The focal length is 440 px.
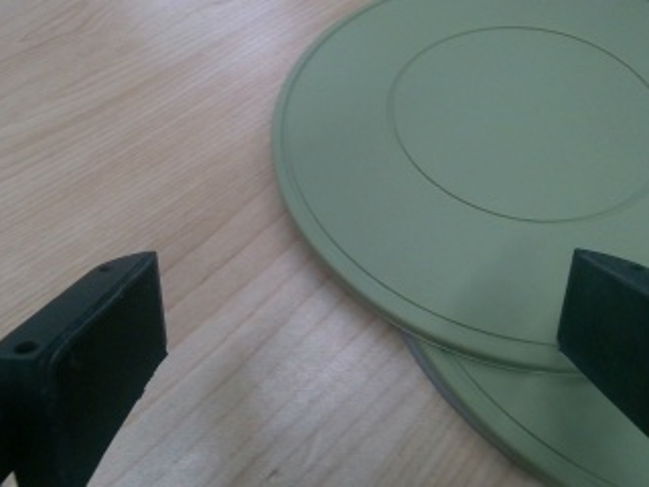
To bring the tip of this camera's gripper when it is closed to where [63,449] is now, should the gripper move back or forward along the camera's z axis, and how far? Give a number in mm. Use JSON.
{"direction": "back", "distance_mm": 55}

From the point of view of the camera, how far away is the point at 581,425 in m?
0.103

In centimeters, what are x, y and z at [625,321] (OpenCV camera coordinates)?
(5.1, 1.3, 7.5)

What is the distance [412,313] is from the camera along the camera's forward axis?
4.58 inches

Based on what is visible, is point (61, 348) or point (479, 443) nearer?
point (61, 348)

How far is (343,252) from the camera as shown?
4.94 inches

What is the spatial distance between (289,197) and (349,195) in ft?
0.062

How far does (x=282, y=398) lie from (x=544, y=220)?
88mm

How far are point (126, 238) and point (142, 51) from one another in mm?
94

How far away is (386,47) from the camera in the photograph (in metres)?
0.160

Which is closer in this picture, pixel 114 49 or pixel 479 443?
pixel 479 443

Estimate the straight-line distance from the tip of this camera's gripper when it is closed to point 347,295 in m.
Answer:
0.018

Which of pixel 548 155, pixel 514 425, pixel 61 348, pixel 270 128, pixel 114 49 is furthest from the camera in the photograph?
pixel 114 49

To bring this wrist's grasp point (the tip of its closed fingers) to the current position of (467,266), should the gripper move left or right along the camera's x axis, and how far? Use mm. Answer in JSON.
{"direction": "right", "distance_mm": 32}

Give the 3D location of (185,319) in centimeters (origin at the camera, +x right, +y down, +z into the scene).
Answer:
(-4.1, 2.2, 12.9)

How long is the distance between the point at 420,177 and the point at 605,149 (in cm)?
5.7

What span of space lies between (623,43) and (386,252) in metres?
0.118

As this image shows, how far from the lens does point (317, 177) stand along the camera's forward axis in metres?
0.138

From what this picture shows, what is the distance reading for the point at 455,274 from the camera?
0.392ft

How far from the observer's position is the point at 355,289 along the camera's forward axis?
4.78 inches

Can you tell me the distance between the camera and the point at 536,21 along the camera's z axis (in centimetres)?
16.3

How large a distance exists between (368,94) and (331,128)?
0.062 feet

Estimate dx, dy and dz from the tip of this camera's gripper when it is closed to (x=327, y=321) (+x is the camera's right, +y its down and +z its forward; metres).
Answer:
(-0.006, 0.015, 0.013)

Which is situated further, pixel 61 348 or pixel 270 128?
pixel 270 128

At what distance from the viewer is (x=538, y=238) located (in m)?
0.118

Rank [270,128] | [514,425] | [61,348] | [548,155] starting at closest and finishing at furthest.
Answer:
1. [61,348]
2. [514,425]
3. [548,155]
4. [270,128]

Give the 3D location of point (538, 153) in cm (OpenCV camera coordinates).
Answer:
(6.6, -2.8, 13.6)
